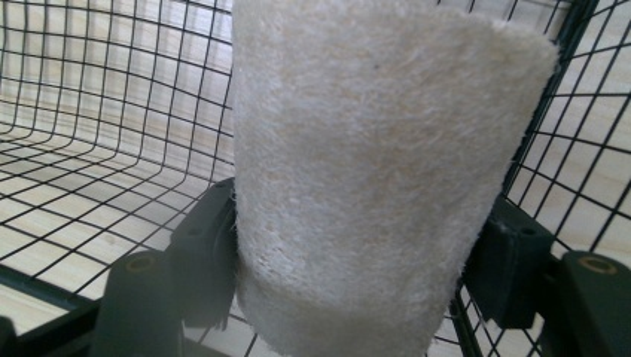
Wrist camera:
Prompt: Assess if the surface at column 168, row 208 is at a larger distance from the camera than the surface at column 410, row 305.
Response: yes

Prompt: Depth of the surface at column 591, row 69 from the viewer? No need to be exact. Write numbers in words.
Response: twelve centimetres

Prompt: For this image, determine the depth of the surface at column 508, row 15. No need to be exact. Write numbers in words.
Response: twelve centimetres

Prompt: I want to know how far the surface at column 277, row 316 is from the camera. No need to be exact. Write numbers in words.
Response: six centimetres

Prompt: What is the distance between the camera and the surface at column 229, row 287? No need to be exact. Write numbers in words.
Response: eight centimetres

Prompt: Between the surface at column 229, row 287 and the surface at column 277, row 316, what's the distance? No need to be exact. Write numbers in words.
Response: two centimetres

Prompt: Find the distance between the surface at column 287, row 308 and the camera. No need to be exact. Write numbers in words.
Response: six centimetres

